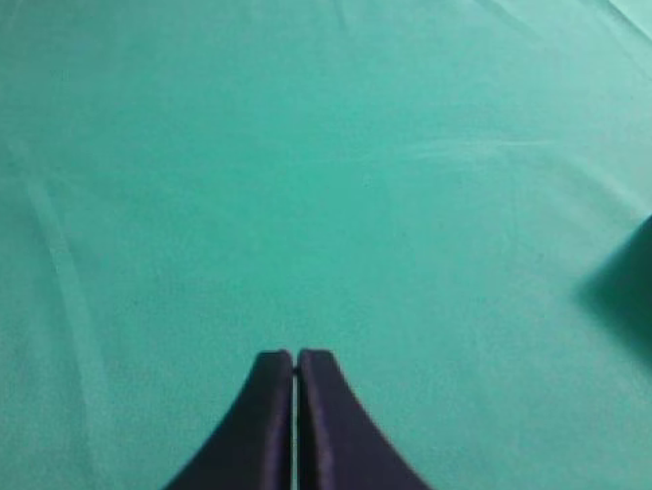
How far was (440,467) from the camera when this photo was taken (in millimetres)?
246

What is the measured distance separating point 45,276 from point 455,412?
0.201 meters

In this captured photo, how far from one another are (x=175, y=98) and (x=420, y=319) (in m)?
0.234

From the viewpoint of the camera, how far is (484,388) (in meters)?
0.270

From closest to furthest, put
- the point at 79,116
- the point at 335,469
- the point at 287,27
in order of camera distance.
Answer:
the point at 335,469 → the point at 79,116 → the point at 287,27

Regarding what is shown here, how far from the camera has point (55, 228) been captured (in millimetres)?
341

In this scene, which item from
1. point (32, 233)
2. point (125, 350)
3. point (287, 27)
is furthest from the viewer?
point (287, 27)

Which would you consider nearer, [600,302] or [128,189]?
[600,302]

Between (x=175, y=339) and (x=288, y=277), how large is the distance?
6.1 centimetres

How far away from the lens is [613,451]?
25.2 centimetres

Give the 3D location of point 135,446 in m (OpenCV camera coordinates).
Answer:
(-0.073, 0.077, 0.253)

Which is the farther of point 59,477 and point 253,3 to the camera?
point 253,3

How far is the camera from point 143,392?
0.885 feet

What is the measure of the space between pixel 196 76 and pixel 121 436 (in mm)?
273

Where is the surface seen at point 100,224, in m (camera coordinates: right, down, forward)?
(-0.120, -0.011, 0.344)

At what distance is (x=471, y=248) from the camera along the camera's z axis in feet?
1.077

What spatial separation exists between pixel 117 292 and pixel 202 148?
11.7cm

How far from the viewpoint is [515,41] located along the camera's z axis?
1.591ft

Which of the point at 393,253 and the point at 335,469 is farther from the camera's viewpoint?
the point at 393,253

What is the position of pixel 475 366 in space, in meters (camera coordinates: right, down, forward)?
(0.061, 0.050, 0.278)

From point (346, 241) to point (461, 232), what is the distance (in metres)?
0.058

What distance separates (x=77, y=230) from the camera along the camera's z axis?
34.0 centimetres

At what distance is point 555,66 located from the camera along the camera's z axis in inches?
18.08
